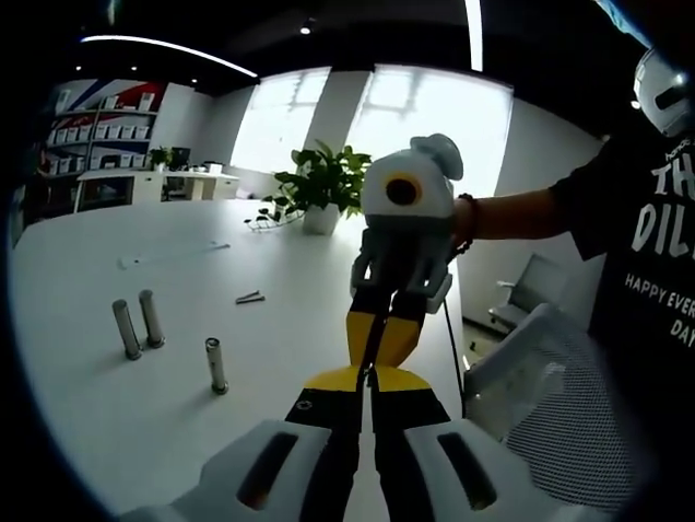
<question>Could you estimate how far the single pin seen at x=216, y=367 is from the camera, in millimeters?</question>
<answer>166 millimeters</answer>
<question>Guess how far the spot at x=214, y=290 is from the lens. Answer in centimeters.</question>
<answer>33.9 centimeters</answer>
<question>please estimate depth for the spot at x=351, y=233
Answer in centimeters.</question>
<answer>105.1 centimeters</answer>
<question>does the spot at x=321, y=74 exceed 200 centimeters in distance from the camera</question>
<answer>yep</answer>
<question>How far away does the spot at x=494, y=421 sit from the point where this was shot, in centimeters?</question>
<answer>19.3 centimeters</answer>
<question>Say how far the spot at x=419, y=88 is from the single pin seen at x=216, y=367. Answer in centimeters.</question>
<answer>316.2 centimeters</answer>
